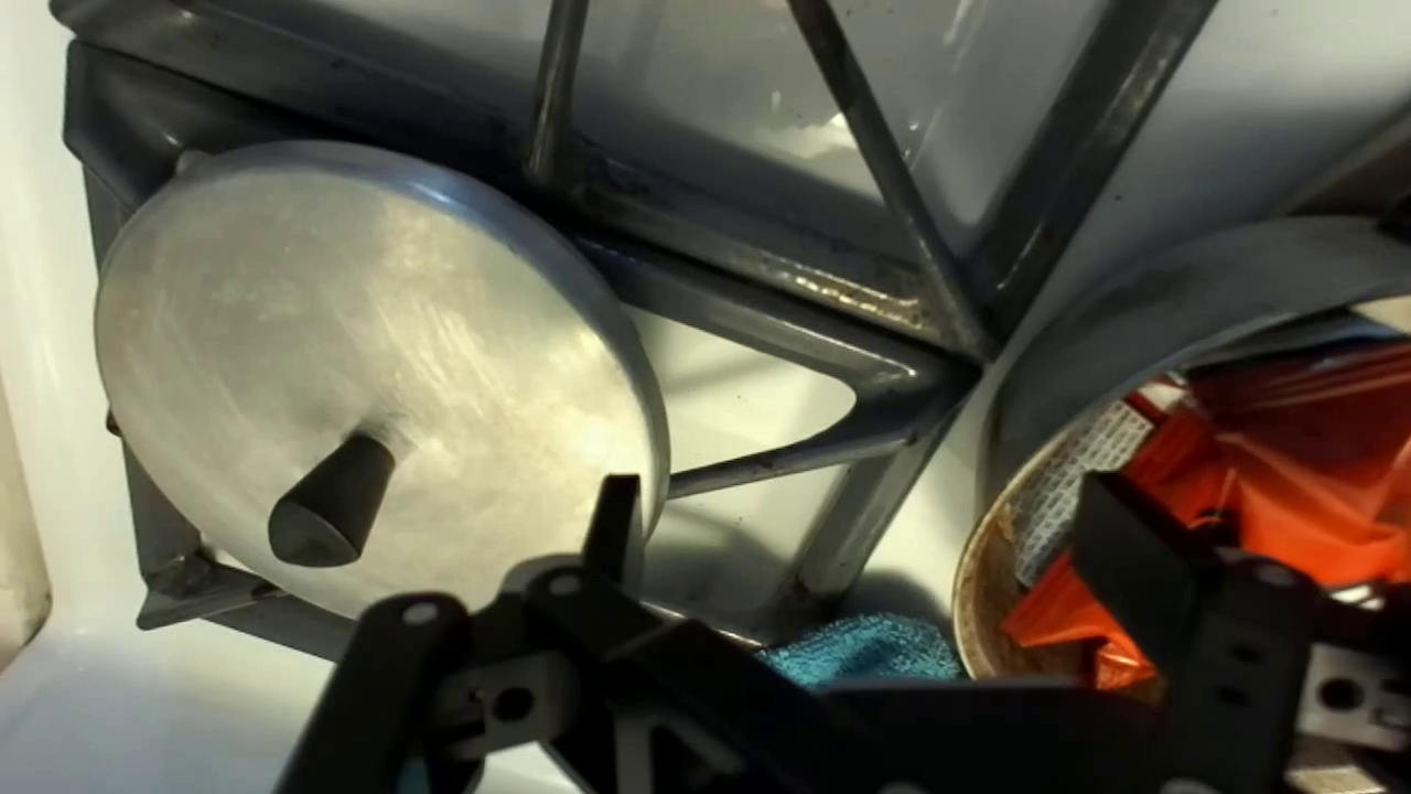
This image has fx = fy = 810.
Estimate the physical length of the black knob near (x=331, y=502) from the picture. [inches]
I'd put the black knob near (x=331, y=502) at 1.4 in.

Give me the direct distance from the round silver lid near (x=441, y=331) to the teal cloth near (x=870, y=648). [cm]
Straight line: 16.5 cm.

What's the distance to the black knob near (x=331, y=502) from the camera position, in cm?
It's 19.1 cm away.

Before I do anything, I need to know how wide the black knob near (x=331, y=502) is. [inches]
About 0.8 in across.

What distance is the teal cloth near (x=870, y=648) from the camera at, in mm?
It's about 261 mm away.

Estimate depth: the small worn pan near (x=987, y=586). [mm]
200 mm, roughly.

